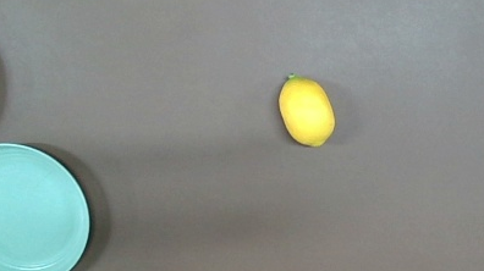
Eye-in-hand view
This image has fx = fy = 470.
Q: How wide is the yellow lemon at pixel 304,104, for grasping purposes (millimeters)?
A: 59
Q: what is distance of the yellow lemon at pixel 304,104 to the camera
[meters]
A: 0.554
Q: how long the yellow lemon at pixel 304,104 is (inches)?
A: 3.6
